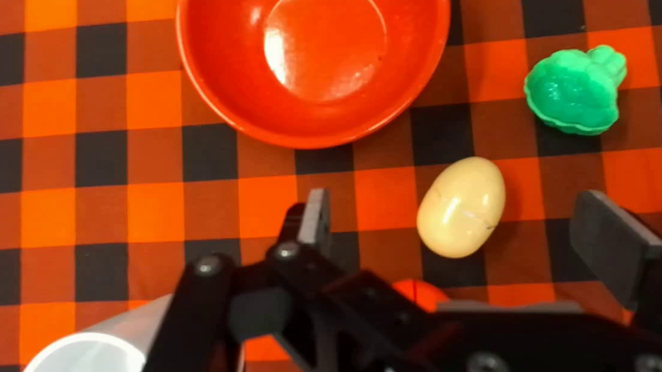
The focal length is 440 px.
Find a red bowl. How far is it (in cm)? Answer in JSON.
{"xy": [317, 41], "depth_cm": 30.8}
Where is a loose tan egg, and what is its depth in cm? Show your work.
Location: (460, 208)
Edge pixels: (433, 251), (493, 162)
Apparent size = √((493 − 433)² + (251 − 162)²) = 107 px
Physical size ≈ 6.3 cm
Distance = focal length × physical size ÷ apparent size = 440 × 6.3 ÷ 107 = 25.9 cm
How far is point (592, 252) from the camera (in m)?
0.147
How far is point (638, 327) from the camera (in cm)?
8.3
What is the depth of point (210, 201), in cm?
30.7
